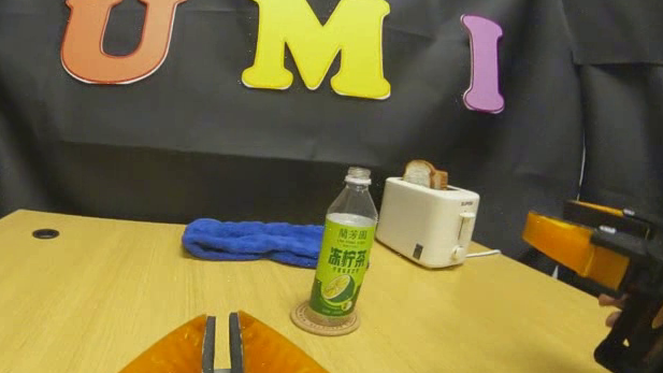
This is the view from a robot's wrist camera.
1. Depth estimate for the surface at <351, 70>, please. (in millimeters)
738 mm
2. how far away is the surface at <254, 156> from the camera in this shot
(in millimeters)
692 mm
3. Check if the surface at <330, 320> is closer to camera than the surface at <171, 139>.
yes
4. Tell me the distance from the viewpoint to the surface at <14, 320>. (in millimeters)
215 mm
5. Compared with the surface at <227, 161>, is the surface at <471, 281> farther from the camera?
no
